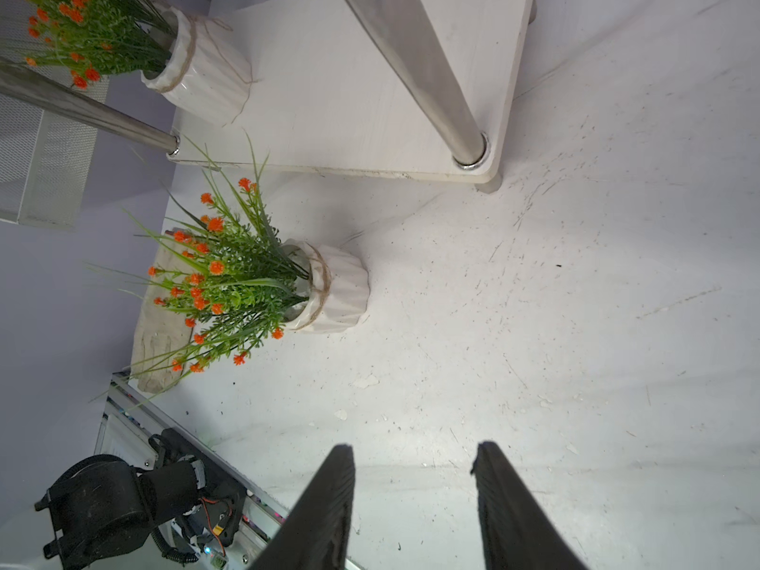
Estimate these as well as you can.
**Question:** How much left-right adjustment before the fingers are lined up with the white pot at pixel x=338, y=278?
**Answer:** Left: 0.074 meters

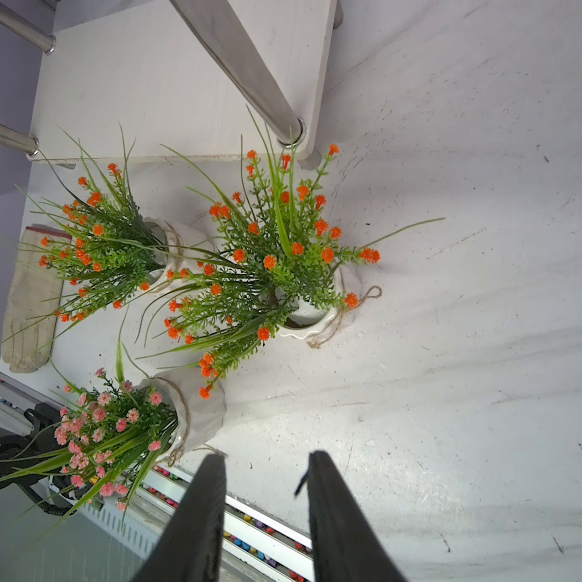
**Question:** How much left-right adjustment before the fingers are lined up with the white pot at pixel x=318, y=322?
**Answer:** Right: 0.046 meters

